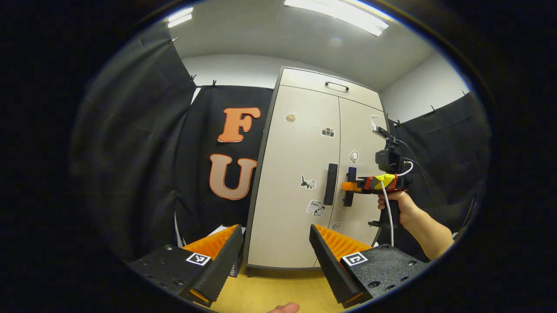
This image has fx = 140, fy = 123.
How far is the spot at pixel (261,73) from me, looking through this camera? Tell me briefly. Looks like 152.2 cm.
how far is the spot at pixel (377,169) from the spot at pixel (325,167) in real life
Tell me briefly. About 21.2 cm.
Estimate the camera's range to the spot at pixel (377,169). Tell me briefly. I'd say 42.2 cm.
Estimate the distance that separates the spot at pixel (364,242) and the spot at pixel (261,73). Tell me briefly. About 210.1 cm.
Has the spot at pixel (258,67) got more than 73 cm of space between it and the camera? Yes.
